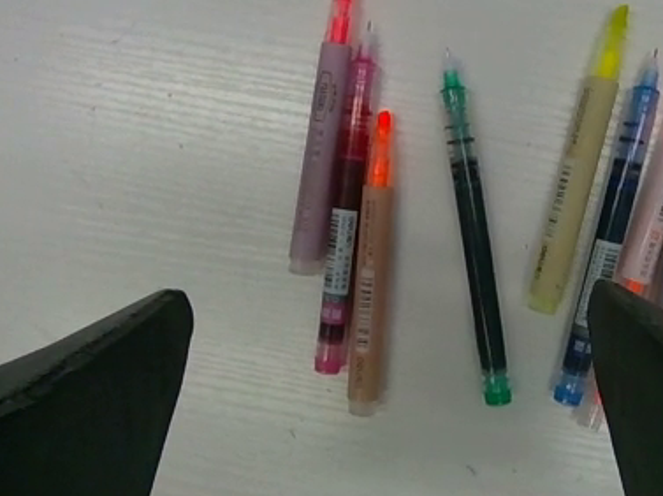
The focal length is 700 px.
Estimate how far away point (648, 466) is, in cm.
11.3
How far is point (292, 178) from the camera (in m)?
0.248
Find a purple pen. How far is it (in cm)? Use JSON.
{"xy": [315, 185], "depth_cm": 24.0}
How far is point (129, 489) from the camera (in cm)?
11.7
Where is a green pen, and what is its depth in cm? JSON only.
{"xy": [461, 141], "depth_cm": 23.7}
